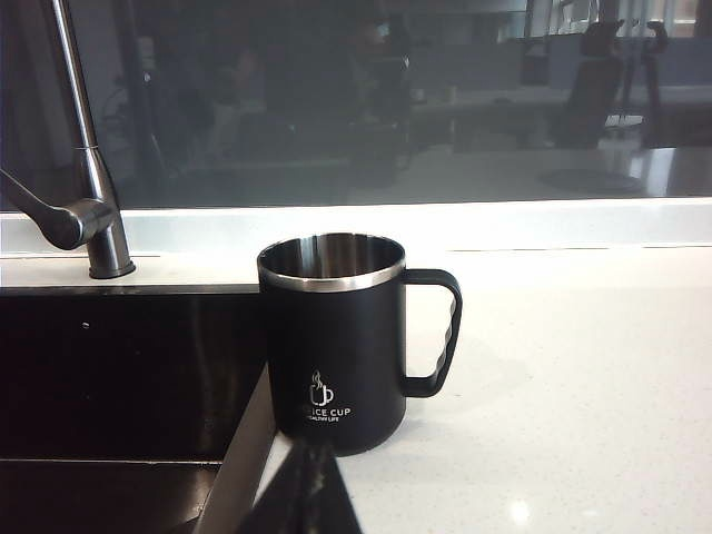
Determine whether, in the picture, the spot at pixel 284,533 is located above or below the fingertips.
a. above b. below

b

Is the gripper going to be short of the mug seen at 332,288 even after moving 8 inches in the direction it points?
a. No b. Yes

a

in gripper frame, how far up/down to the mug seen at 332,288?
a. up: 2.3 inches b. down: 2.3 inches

b

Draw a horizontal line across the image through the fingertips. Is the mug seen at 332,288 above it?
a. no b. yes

b

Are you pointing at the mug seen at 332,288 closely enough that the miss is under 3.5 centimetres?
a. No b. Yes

a

